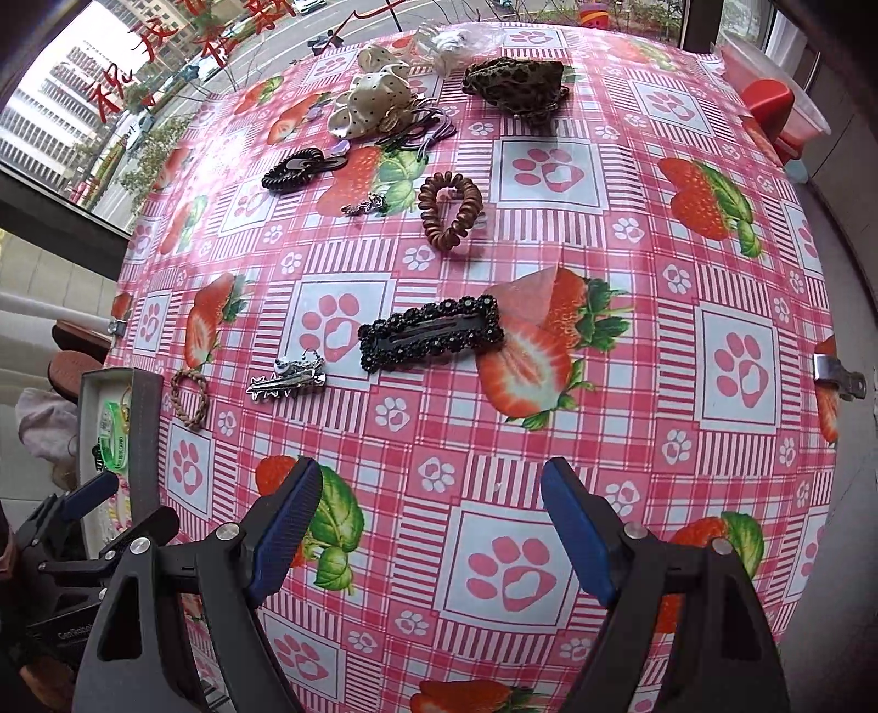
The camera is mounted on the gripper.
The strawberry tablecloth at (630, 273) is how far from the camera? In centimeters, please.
16
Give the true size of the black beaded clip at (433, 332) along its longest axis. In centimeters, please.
8
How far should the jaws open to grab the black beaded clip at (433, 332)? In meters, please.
0.03
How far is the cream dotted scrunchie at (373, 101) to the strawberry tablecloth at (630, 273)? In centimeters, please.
24
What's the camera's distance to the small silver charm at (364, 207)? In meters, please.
0.21
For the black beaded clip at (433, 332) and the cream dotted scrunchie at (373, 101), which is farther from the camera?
cream dotted scrunchie
